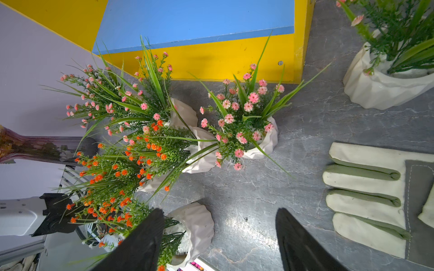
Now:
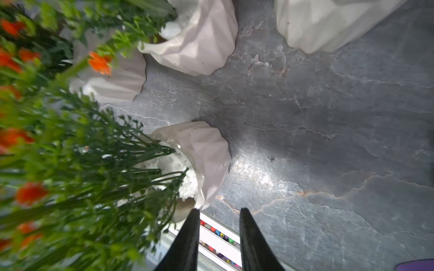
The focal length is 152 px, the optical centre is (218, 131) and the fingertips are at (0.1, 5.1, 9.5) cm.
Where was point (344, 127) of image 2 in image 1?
[279, 196]
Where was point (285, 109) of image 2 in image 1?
[248, 188]
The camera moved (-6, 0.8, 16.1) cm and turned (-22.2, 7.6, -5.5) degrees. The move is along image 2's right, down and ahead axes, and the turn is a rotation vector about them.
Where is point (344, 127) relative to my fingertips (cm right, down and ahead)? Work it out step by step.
Same point in image 1: (279, 196)
Lens distortion: small
With the camera's turn undone = (279, 196) rotated by (22.2, -7.6, 5.5) degrees = (249, 136)
Shift in x = 249 - 344 = -95 px
Pixels from centre = 249 - 218 = 31 px
Depth = (focal length * move right - pixels from centre * move ahead) / shift = (152 * (-6) - 31 * 16.1) / (-95) = (-912 - 499.1) / (-95) = -1411.1 / (-95) = 14.9 cm
Right of the camera = (x - centre x) * depth / focal length = (344 - 218) * 14.9 / 152 = 12.4 cm
Down from the camera = (y - centre y) * depth / focal length = (127 - 131) * 14.9 / 152 = -0.4 cm
Offset = (right, down, depth) - fingertips = (12.4, -0.4, 14.9) - (0.1, 5.1, 9.5) = (12.3, -5.5, 5.4) cm
Is that point where the fingertips would close? no
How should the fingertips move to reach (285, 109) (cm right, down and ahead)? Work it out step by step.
Same point in image 1: (248, 188)
Lens distortion: small
With the camera's turn undone = (248, 188) rotated by (22.2, -7.6, 5.5) degrees = (224, 128)
Shift in x = 224 - 285 = -61 px
Pixels from centre = 224 - 218 = 6 px
Depth = (focal length * move right - pixels from centre * move ahead) / shift = (152 * (-6) - 6 * 16.1) / (-61) = (-912 - 96.6) / (-61) = -1008.6 / (-61) = 16.5 cm
Right of the camera = (x - centre x) * depth / focal length = (285 - 218) * 16.5 / 152 = 7.3 cm
Down from the camera = (y - centre y) * depth / focal length = (109 - 131) * 16.5 / 152 = -2.4 cm
Offset = (right, down, depth) - fingertips = (7.3, -2.4, 16.5) - (0.1, 5.1, 9.5) = (7.2, -7.5, 7.0) cm
Is that point where the fingertips would close? no
